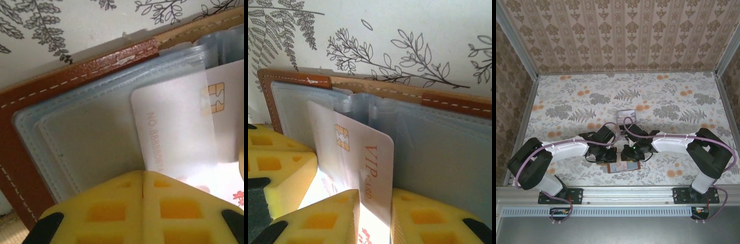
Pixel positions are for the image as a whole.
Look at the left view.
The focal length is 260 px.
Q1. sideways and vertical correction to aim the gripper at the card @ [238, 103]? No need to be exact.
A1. Move the gripper 3 cm right and 3 cm up.

